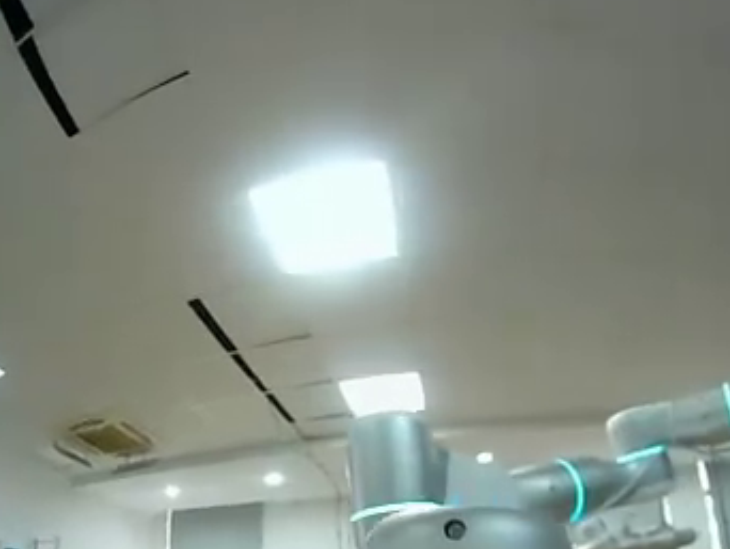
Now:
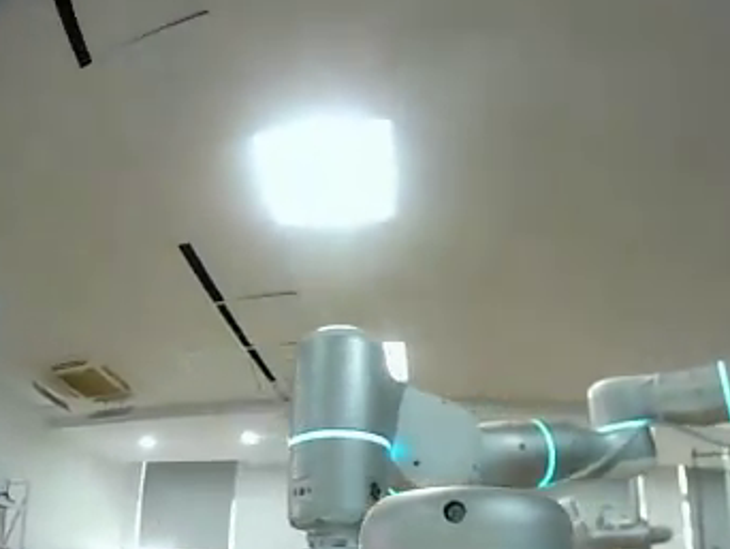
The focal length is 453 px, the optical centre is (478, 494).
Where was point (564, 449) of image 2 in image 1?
[590, 484]
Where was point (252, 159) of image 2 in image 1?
[252, 213]
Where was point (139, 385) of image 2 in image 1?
[160, 437]
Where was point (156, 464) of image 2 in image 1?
[182, 512]
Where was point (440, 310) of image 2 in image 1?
[450, 339]
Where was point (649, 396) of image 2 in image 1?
[663, 423]
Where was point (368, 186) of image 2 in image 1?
[368, 229]
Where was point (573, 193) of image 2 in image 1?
[566, 213]
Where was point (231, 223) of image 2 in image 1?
[237, 275]
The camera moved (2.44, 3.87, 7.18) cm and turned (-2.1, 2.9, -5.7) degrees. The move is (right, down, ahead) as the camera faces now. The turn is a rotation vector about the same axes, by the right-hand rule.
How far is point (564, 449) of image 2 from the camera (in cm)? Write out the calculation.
Same point in image 1: (590, 484)
Lens distortion: small
Corrected for the turn = (590, 484) rotated by (2.1, -2.9, 5.7) degrees = (567, 478)
Disparity in y = 478 - 449 = 29 px
Pixels from centre = 478 - 494 = -16 px
Depth = (focal length * move down - pixels from centre * move ahead) / disparity = (453 * 3.87 - (-16) * 7.18) / 29 = (1753.11 - (-114.88)) / 29 = 1867.99 / 29 = 64.4 cm
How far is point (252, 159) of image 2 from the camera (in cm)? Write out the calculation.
Same point in image 1: (252, 213)
Lens distortion: too large to triangulate
Estimated depth: about 135.9 cm
